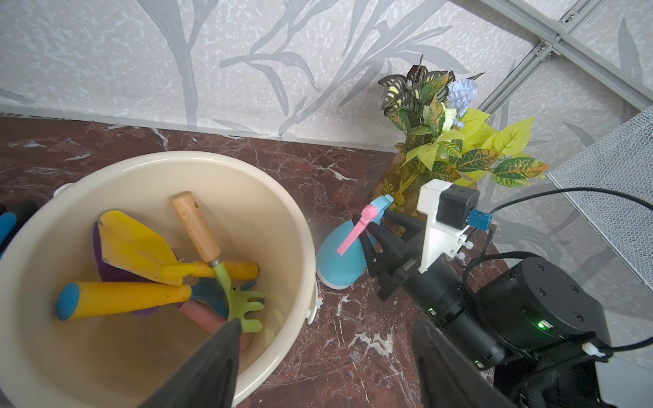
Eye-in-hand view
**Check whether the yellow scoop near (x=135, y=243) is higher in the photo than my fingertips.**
Yes.

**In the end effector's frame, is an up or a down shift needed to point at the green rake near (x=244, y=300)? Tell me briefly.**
It's down.

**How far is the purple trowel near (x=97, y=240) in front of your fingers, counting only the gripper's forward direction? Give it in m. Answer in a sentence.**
In the pointing direction, the distance still to close between the jaws and the purple trowel near (x=97, y=240) is 0.099 m.

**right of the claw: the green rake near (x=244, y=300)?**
No.

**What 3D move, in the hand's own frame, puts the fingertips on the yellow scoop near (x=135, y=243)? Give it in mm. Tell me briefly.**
Move 185 mm left, 45 mm down and 119 mm forward.

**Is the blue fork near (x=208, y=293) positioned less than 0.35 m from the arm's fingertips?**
Yes.

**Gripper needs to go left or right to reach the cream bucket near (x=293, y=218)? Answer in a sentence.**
To bring the tool in line with the cream bucket near (x=293, y=218), nudge it left.

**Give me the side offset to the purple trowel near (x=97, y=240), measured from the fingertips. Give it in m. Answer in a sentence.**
The lateral move that lines the hand up with the purple trowel near (x=97, y=240) is 0.195 m left.

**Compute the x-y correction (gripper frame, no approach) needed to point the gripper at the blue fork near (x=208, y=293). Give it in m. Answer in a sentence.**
It's 0.144 m left and 0.133 m down in the gripper's frame.

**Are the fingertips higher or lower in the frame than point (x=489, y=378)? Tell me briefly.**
In the frame, the fingertips appear higher than point (x=489, y=378).

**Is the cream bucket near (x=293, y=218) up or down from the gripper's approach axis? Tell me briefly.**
Move down.

